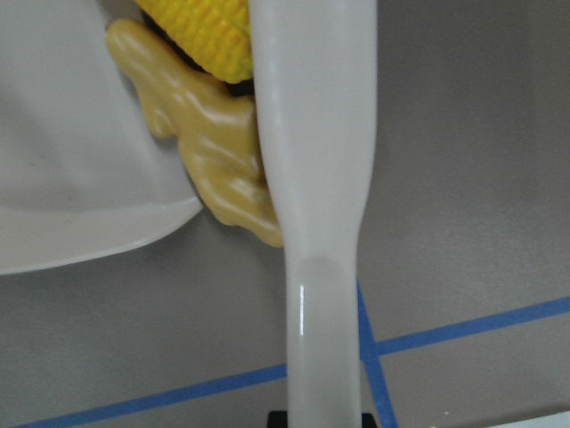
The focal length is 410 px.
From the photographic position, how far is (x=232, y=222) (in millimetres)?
187

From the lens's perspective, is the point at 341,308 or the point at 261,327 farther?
the point at 261,327

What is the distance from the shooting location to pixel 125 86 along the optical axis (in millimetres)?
195

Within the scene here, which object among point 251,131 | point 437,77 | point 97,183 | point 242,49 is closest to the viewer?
point 242,49

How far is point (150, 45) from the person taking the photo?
0.166 meters

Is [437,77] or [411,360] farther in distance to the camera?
[411,360]

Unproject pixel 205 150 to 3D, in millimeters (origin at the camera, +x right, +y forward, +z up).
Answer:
(-34, 174, 26)

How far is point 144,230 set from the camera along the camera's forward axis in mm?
205

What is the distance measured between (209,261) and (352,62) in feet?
0.463

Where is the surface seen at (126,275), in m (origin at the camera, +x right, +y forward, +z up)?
(-0.090, 0.233, -0.036)

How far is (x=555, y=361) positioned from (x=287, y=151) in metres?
0.229

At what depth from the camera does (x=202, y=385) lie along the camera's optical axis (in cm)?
25.8

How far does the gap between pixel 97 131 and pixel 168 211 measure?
5.2 cm

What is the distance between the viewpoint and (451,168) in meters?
0.207

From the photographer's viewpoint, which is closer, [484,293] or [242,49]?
[242,49]

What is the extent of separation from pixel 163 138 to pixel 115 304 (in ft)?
0.364

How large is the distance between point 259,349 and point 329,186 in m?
0.155

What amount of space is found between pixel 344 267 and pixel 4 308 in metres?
0.221

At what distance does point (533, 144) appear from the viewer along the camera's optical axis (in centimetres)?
20.2

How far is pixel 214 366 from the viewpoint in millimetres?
254

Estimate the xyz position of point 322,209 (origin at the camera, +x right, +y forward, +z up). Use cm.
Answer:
(1.1, 12.7, 0.1)

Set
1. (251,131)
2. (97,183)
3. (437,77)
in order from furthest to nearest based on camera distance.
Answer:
(97,183) > (437,77) > (251,131)

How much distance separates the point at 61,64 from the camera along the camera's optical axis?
0.193 metres
